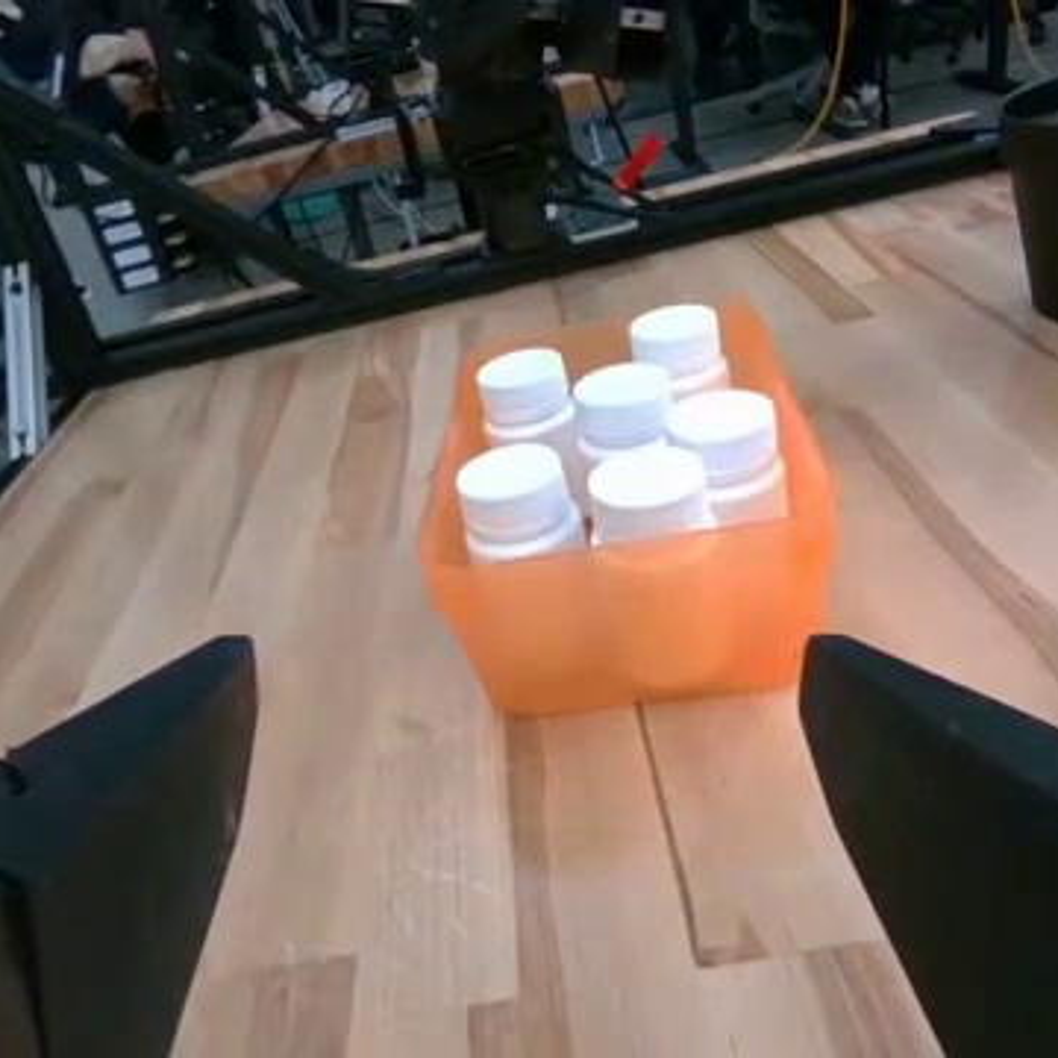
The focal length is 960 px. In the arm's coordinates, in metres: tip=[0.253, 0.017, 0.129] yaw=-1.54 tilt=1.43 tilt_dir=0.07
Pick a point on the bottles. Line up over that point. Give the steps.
Bottles: at (621, 427)
Where the gripper would land: below the image
Error right in the image ≈ 0.024 m
Error up in the image ≈ 0.203 m
Image right, in the arm's axes = (cos(yaw), sin(yaw)) = (cos(-1.54), sin(-1.54)) = (0.031, -1.000)
Image up, in the arm's axes = (-sin(yaw), cos(yaw)) = (1.000, 0.031)
Move = error right × image right + error up × image up = 0.024 × (0.031, -1.000) + 0.203 × (1.000, 0.031) = (0.204, -0.018) m
New position = tip + move = (0.253, 0.017) + (0.204, -0.018) = (0.457, -0.001) m
Length of the move = √(0.204² + (-0.018)²) = 0.205 m
Already lined up (within 0.02 m)? 0.205 ≥ 0.02, so no
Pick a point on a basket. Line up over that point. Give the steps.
Basket: at (636, 592)
Where the gripper would land: below the image
Error right in the image ≈ 0.016 m
Error up in the image ≈ 0.150 m
Image right, in the arm's axes = (cos(yaw), sin(yaw)) = (cos(-1.54), sin(-1.54)) = (0.031, -1.000)
Image up, in the arm's axes = (-sin(yaw), cos(yaw)) = (1.000, 0.031)
Move = error right × image right + error up × image up = 0.016 × (0.031, -1.000) + 0.150 × (1.000, 0.031) = (0.150, -0.011) m
New position = tip + move = (0.253, 0.017) + (0.150, -0.011) = (0.403, 0.006) m
Length of the move = √(0.150² + (-0.011)²) = 0.150 m
Already lined up (within 0.02 m)? 0.150 ≥ 0.02, so no
